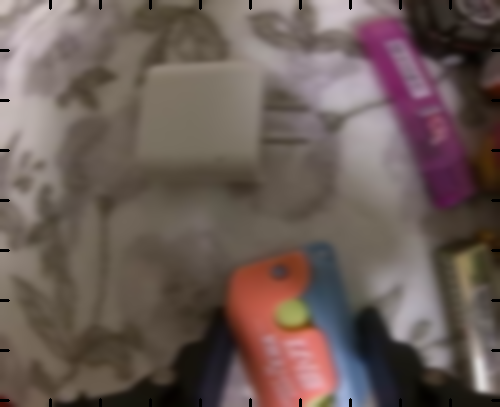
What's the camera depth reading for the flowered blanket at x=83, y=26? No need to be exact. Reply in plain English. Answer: About 14 cm from the camera.
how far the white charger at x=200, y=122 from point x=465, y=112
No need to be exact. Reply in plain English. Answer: About 11 cm, straight-line.
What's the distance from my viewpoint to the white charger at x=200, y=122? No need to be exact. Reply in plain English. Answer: 10 cm from the camera.
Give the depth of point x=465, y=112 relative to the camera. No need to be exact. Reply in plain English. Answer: About 11 cm.
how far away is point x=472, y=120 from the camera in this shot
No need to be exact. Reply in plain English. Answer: Estimated at 11 cm.
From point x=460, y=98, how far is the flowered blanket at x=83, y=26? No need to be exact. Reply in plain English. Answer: Looks like 19 cm.
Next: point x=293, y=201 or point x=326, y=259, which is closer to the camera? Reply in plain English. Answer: Going with point x=326, y=259.
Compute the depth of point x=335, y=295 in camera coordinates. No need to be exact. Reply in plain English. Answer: Its depth is about 9 cm.
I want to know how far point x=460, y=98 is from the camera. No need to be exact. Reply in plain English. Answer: 11 cm, roughly.
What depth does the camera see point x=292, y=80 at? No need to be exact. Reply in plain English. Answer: Estimated at 12 cm.
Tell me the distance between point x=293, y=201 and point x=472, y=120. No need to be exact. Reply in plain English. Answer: Somewhere around 8 cm.
